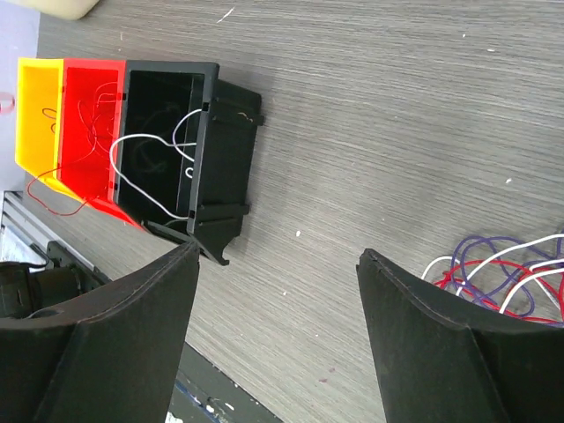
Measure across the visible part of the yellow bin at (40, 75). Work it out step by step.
True size ≈ 17.2 cm
Edge pixels: (32, 59), (48, 186)
Apparent size = √((48 - 32)² + (186 - 59)²) = 128 px
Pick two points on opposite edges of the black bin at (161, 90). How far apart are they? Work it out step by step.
True size ≈ 13.2 cm
Edge pixels: (117, 149), (250, 168)
Apparent size = √((250 - 117)² + (168 - 149)²) = 134 px
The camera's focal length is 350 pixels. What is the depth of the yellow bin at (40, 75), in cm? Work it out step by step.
Distance = focal length × true size / apparent size = 350 × 17.2 / 128 = 47.0 cm
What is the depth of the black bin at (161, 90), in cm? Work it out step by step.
Distance = focal length × true size / apparent size = 350 × 13.2 / 134 = 34.5 cm
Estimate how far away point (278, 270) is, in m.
0.34
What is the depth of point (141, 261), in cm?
45.9
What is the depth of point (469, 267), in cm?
24.9
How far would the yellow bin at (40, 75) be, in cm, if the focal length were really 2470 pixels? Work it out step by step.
Distance = focal length × true size / apparent size = 2470 × 17.2 / 128 = 331.9 cm
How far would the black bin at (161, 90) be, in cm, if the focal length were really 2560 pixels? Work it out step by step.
Distance = focal length × true size / apparent size = 2560 × 13.2 / 134 = 252.2 cm
